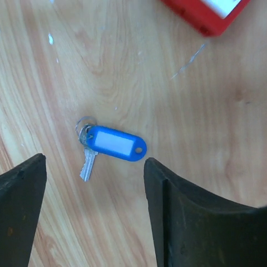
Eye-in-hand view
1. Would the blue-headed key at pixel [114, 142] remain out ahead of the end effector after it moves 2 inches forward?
Nope.
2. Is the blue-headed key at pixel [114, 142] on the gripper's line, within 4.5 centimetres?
Yep.
